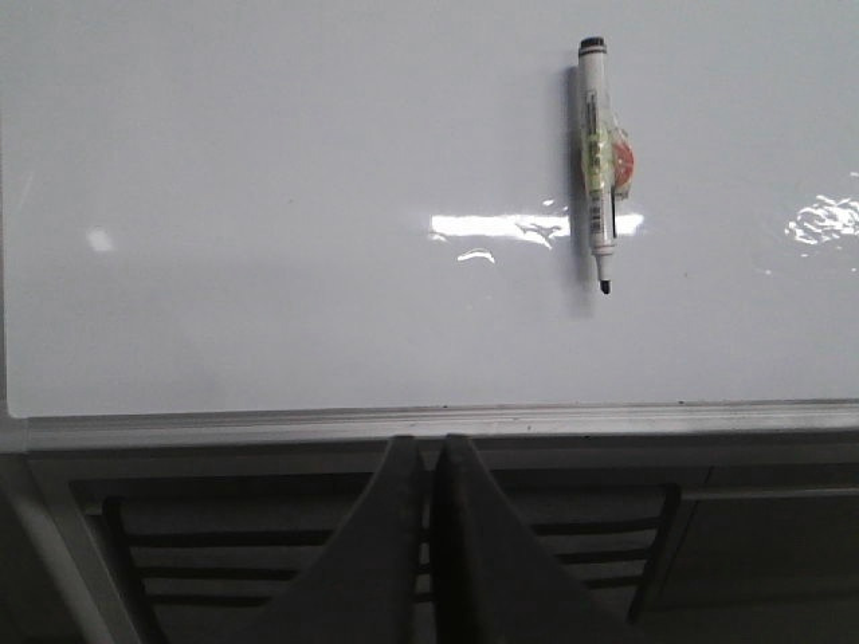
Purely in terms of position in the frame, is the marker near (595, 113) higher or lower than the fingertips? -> higher
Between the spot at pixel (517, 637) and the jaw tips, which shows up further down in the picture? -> the spot at pixel (517, 637)
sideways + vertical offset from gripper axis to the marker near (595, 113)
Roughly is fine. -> 9 cm right, then 4 cm up
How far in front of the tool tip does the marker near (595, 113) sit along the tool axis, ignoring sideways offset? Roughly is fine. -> 26 cm
